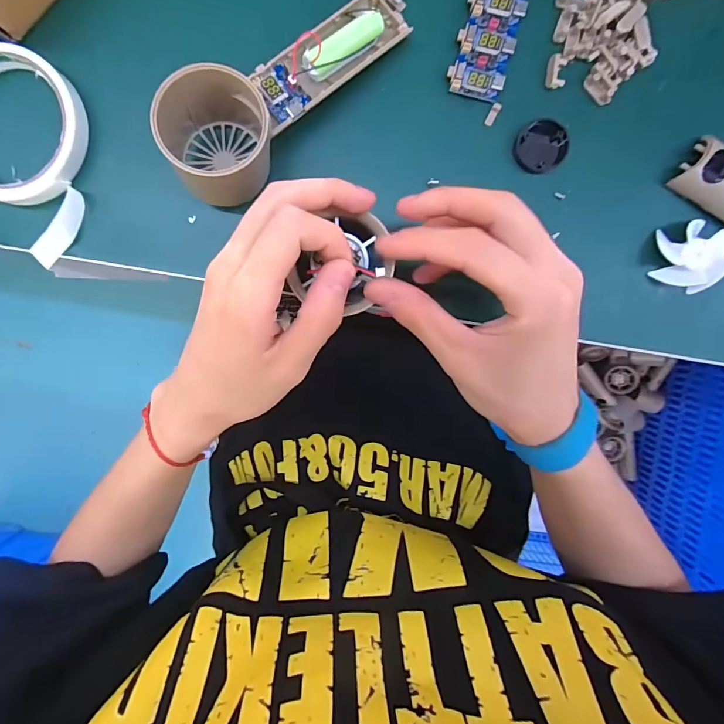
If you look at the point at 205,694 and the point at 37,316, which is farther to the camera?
the point at 37,316

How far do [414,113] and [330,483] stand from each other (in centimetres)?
29.3

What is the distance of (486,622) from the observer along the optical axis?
0.782 ft

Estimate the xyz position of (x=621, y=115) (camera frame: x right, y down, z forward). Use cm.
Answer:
(15.5, -15.1, 25.7)

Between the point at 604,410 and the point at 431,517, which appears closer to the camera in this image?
the point at 431,517

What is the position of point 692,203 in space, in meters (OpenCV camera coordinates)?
(0.194, -0.097, 0.262)

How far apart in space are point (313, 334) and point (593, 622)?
0.21m

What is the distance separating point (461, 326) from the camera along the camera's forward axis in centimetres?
20.8

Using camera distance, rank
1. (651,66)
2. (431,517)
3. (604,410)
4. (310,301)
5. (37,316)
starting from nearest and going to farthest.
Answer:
(310,301), (651,66), (431,517), (604,410), (37,316)

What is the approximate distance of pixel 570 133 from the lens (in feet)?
0.84

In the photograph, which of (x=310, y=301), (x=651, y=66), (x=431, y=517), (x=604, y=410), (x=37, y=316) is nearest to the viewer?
(x=310, y=301)

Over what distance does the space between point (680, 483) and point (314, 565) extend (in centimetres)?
88.1

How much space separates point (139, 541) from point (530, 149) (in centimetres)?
36.9

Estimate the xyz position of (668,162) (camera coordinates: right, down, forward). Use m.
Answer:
(0.182, -0.122, 0.261)

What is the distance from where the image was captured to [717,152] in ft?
0.81

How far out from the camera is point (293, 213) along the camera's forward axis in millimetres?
173

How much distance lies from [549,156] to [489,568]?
0.25m

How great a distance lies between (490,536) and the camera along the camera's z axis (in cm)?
40.0

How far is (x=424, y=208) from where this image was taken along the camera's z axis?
0.20 meters

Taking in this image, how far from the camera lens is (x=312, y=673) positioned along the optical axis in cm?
20.7

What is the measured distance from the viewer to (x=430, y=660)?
22.6 centimetres

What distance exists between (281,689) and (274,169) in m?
0.28

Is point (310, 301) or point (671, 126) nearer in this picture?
point (310, 301)
